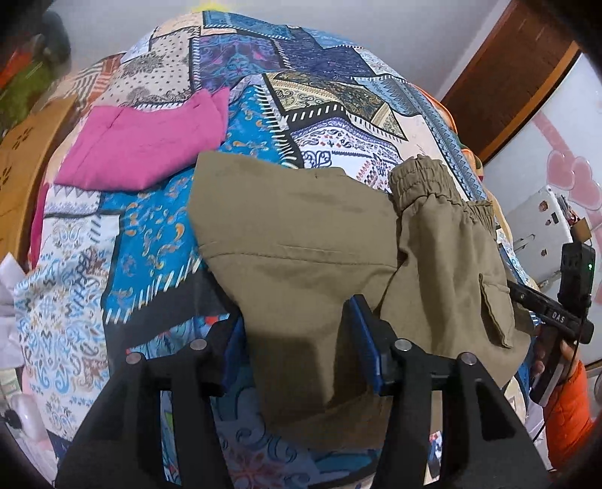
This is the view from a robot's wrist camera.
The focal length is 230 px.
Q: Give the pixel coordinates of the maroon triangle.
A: I can't answer that: there isn't a maroon triangle in the photo.
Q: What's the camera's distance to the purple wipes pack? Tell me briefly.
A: I don't see a purple wipes pack.
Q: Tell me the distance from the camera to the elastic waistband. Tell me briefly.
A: Its depth is about 6.4 in.
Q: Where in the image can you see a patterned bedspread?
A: (150, 233)
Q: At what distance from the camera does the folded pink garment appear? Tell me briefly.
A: 8.9 in, roughly.
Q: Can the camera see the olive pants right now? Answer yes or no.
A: yes
